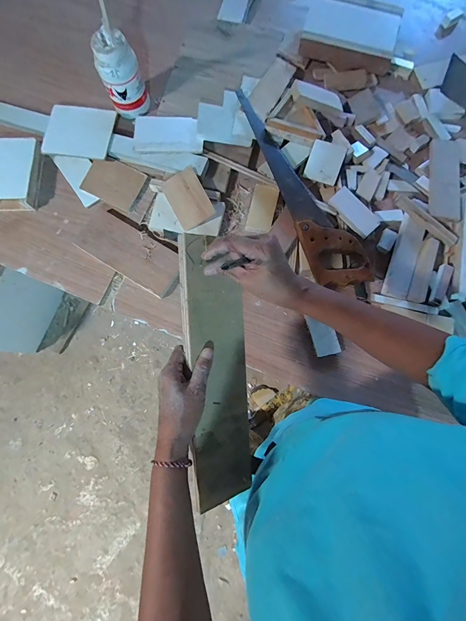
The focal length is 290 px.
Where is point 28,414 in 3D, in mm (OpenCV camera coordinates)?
(-897, 457, 1271)

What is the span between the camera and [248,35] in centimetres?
67.9

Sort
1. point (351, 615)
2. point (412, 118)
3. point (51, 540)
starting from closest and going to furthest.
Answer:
point (351, 615)
point (412, 118)
point (51, 540)

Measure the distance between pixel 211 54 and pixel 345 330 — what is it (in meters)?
0.710

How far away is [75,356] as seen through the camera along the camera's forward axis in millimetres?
1299

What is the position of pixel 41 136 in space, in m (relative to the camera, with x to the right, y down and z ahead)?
(-0.415, -0.376, 0.626)

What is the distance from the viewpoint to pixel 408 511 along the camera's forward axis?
207 mm

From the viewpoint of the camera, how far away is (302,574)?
21.5cm

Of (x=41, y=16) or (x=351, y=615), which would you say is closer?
(x=351, y=615)

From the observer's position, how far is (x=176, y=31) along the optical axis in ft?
2.261

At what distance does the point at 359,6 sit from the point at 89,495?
5.814 feet

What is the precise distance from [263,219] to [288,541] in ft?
1.660

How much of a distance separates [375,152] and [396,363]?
48.3cm

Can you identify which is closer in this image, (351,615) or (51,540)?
(351,615)

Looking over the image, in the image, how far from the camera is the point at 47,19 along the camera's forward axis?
0.700 metres

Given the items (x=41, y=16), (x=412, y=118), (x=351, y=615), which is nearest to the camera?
(x=351, y=615)

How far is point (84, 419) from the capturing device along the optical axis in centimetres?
126.3

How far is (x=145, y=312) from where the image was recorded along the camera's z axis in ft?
1.855

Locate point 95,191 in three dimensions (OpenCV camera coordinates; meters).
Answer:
(-0.286, -0.248, 0.603)

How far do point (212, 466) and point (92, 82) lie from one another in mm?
840

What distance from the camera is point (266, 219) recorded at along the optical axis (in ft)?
1.904

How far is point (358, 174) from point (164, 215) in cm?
41.0

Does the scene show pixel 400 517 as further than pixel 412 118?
No
